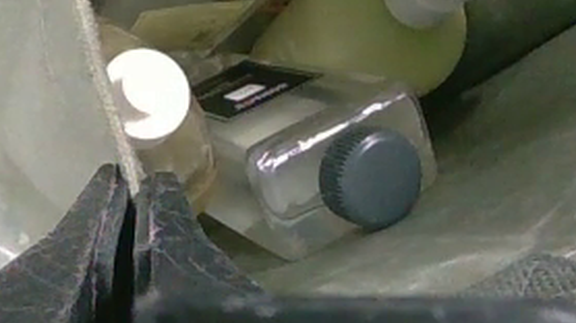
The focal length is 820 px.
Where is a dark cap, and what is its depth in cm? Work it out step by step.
Pixel: (369, 164)
Opposite edges: (366, 229), (374, 129)
Size in pixels = sqrt((374 - 366)^2 + (229 - 129)^2) = 100 px
Real size ≈ 3.5 cm
Distance = focal length * real size / size in pixels = 820 * 3.5 / 100 = 28.7 cm
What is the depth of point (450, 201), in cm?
26.6
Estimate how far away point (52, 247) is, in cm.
10.2
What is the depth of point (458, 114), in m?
0.37
